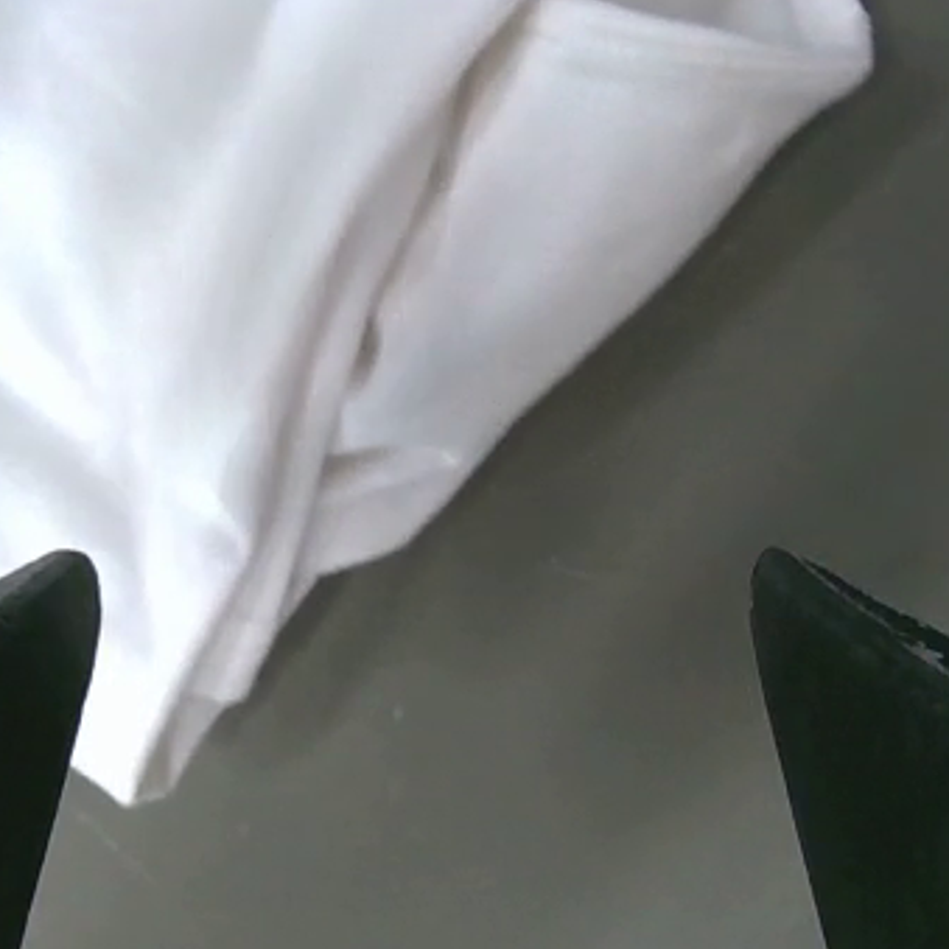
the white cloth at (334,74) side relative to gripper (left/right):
left
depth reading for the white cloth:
156 mm
